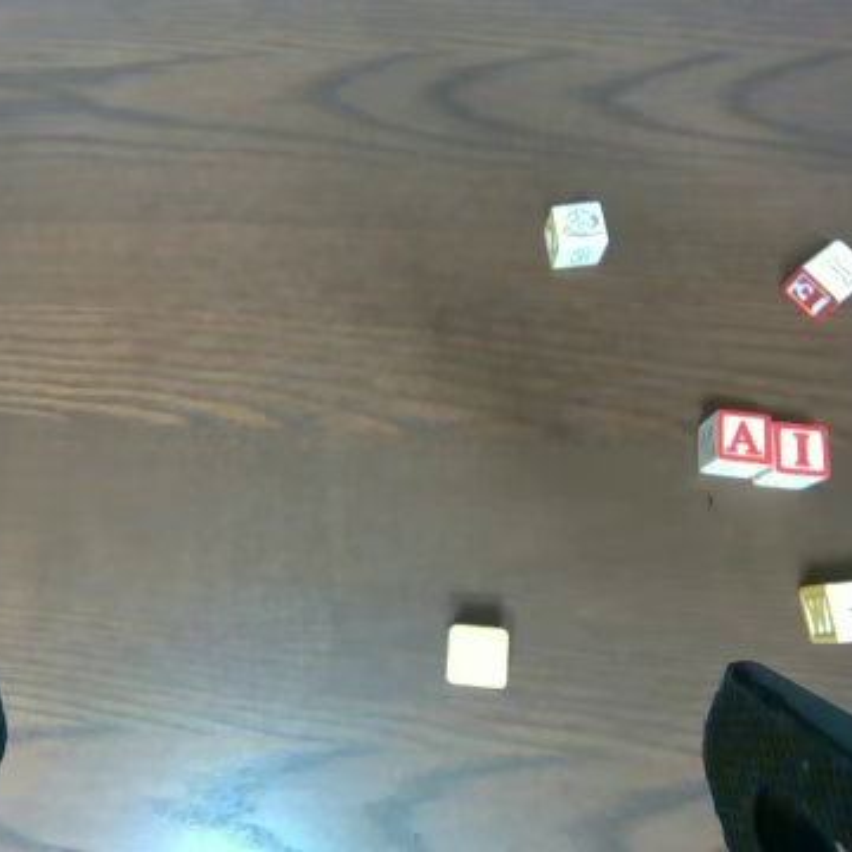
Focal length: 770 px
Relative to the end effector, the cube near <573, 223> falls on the right.
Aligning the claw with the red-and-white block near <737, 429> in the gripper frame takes 21.7 cm to the right and 11.6 cm down.
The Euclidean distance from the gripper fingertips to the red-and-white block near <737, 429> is 39.7 cm.
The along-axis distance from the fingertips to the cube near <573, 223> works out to 40.7 cm.
